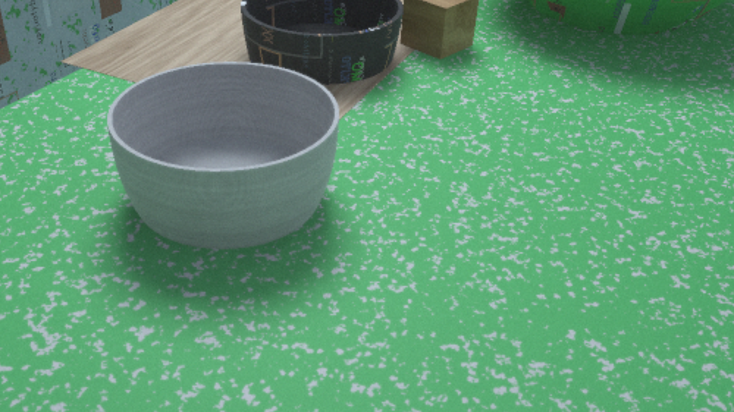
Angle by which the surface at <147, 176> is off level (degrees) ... 88°
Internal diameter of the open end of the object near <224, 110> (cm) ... 11.1 centimetres
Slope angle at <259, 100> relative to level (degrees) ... 83°
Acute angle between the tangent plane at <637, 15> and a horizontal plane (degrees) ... 51°
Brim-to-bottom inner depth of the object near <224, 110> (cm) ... 4.4 centimetres
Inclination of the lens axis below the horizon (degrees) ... 35°
